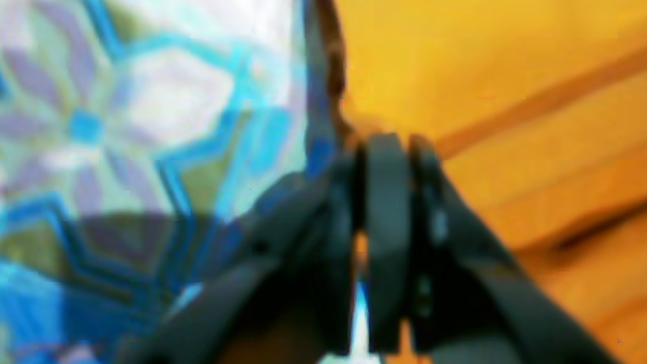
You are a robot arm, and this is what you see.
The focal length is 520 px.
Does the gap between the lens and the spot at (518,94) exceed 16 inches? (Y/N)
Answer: N
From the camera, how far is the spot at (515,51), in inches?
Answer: 6.6 inches
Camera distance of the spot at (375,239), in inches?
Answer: 3.7 inches
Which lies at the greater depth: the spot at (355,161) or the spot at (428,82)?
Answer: the spot at (428,82)
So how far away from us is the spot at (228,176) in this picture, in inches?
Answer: 6.5 inches
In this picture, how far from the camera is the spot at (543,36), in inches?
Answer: 6.7 inches
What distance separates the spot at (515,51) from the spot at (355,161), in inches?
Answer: 3.6 inches
